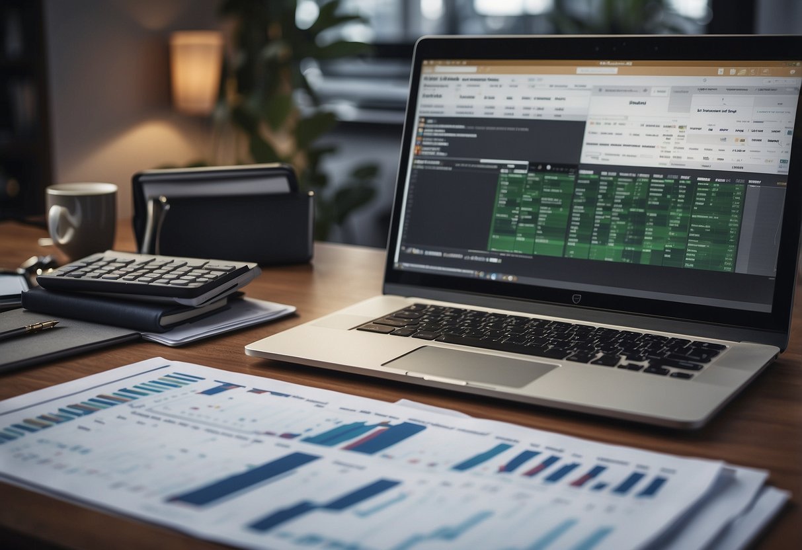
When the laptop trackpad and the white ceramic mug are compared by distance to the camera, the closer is the laptop trackpad.
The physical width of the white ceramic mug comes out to 79mm.
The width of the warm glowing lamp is 118mm.
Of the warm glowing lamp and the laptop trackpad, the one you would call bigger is the warm glowing lamp.
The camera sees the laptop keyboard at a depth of 1013mm.
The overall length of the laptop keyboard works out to 284mm.
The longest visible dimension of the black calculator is 188mm.
